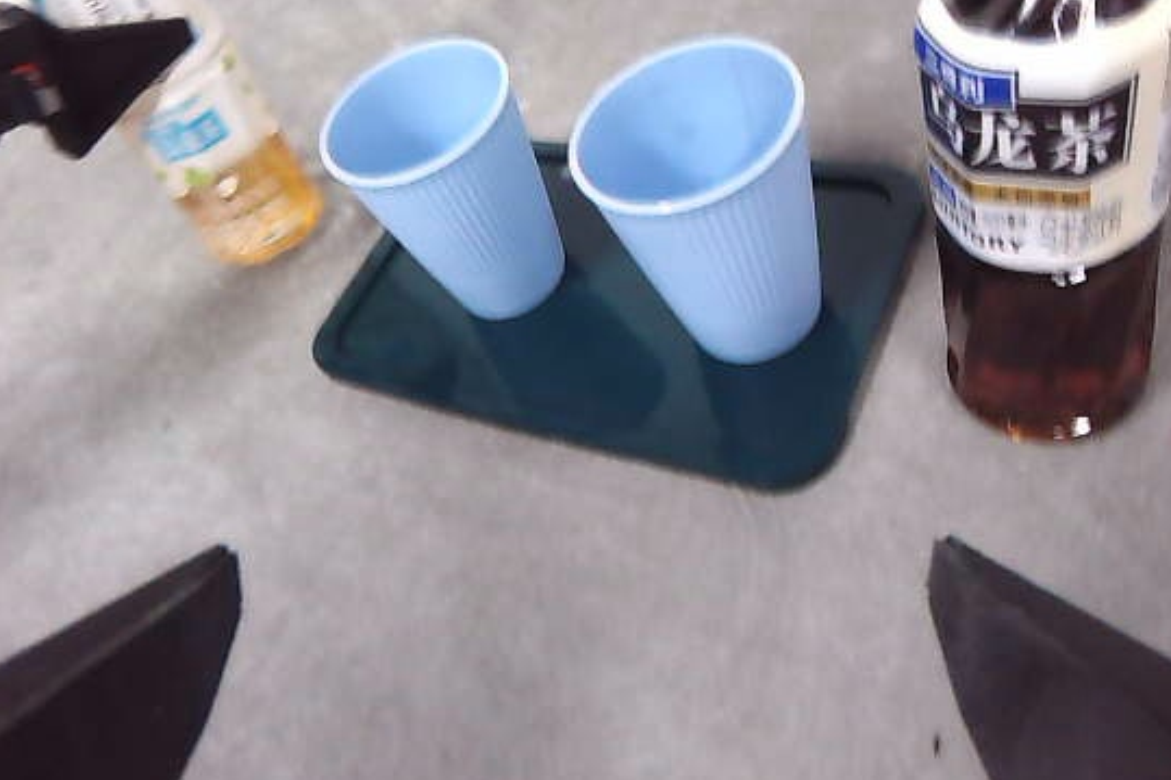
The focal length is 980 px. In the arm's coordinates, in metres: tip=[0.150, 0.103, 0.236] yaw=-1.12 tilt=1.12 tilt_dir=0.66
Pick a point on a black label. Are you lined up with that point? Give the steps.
Black label: pixel (1054, 144)
Spot straight below the gripper: below the image
Gap right in the image ≈ 0.088 m
Gap up in the image ≈ 0.127 m
Image right, in the arm's axes = (cos(yaw), sin(yaw)) = (cos(-1.12), sin(-1.12)) = (0.436, -0.900)
Image up, in the arm's axes = (-sin(yaw), cos(yaw)) = (0.900, 0.436)
Move = gap right * image right + gap up * image up = 0.088 * (0.436, -0.900) + 0.127 * (0.900, 0.436) = (0.153, -0.024) m
Goal = tip + move = (0.150, 0.103) + (0.153, -0.024) = (0.303, 0.079) m
Length of the move = sqrt(0.153^2 + (-0.024)^2) = 0.155 m
Lined up (within 0.02 m)? 0.155 >= 0.02, so no
